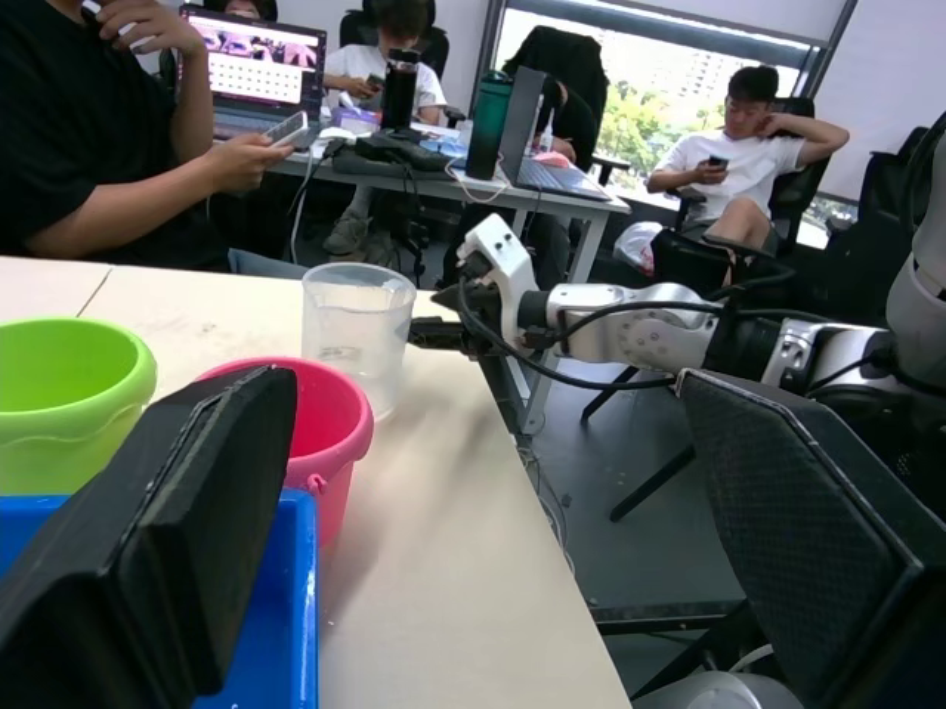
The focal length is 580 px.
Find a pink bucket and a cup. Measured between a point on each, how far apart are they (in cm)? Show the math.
Pink bucket: at (320, 471), depth ≈ 29.1 cm
Cup: at (356, 328), depth ≈ 42.9 cm
Gap in the image plane ≈ 7.8 cm
Depth gap = 42.9 - 29.1 = 13.8 cm
Straight-line distance = √(gap in the image plane² + depth gap²) = √(7.8² + 13.8²) = 15.9 cm
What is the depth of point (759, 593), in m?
0.079
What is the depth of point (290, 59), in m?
1.207
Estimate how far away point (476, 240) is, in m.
0.449
